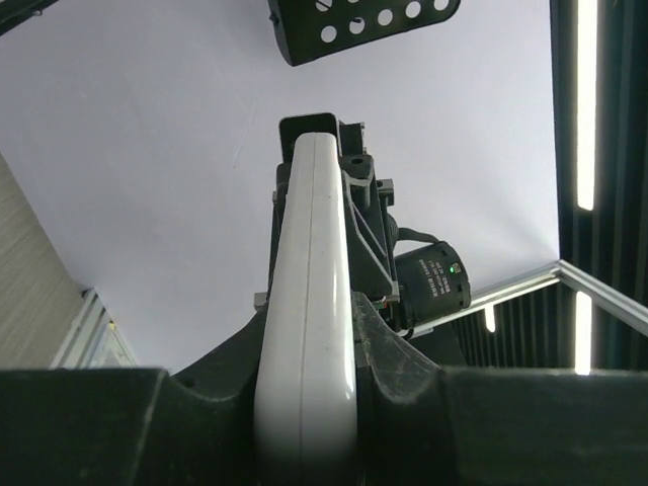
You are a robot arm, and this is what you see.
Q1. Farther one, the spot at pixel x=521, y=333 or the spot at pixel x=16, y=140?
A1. Of the two, the spot at pixel x=521, y=333 and the spot at pixel x=16, y=140, the farther is the spot at pixel x=521, y=333.

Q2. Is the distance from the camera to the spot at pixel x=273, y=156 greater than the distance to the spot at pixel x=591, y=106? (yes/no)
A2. No

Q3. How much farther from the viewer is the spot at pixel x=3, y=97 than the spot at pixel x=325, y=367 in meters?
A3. How much farther the spot at pixel x=3, y=97 is than the spot at pixel x=325, y=367 from the camera: 0.546 m.

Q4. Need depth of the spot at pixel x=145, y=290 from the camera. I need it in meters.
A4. In this image, the depth of the spot at pixel x=145, y=290 is roughly 0.792 m.

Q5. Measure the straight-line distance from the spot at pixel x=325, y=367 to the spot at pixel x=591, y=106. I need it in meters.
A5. The distance separating the spot at pixel x=325, y=367 and the spot at pixel x=591, y=106 is roughly 2.731 m.

